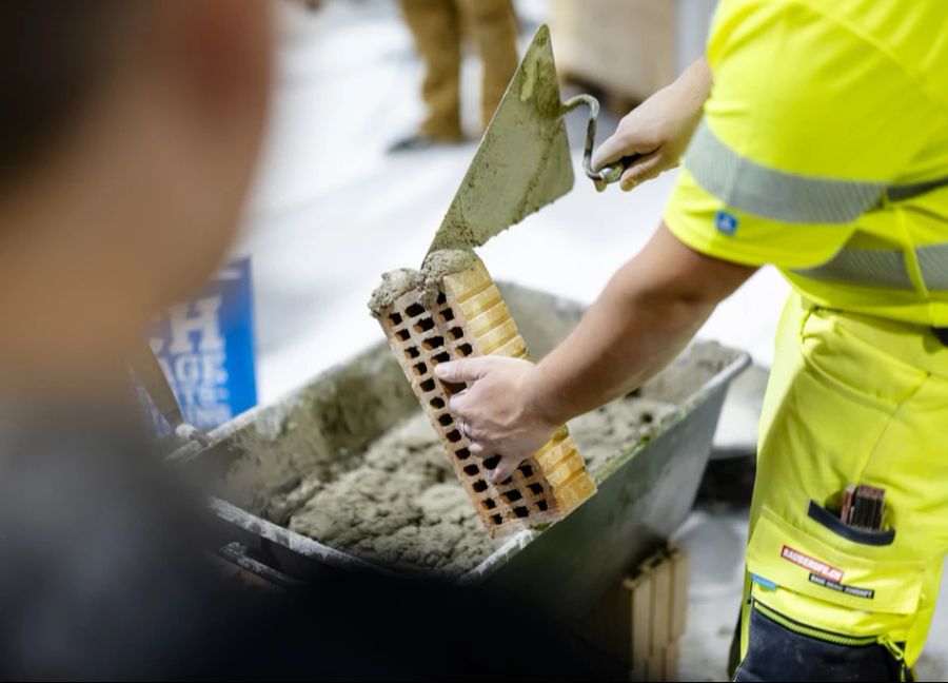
Prompt: Planning a pinch grasp on the perforated clay brick at column 469, row 336: how wide is it?
[A] 0.44 m
[B] 0.23 m
[C] 0.12 m
Response: [C]

Prompt: With the gripper opened to 0.3 m, will the trowel at column 521, row 155 fit between the fingers?
[A] No
[B] Yes
Response: [B]

Prompt: Tell me how long the perforated clay brick at column 469, row 336 is, end to end.
[A] 0.13 m
[B] 0.03 m
[C] 0.06 m
[D] 0.27 m
Response: [D]

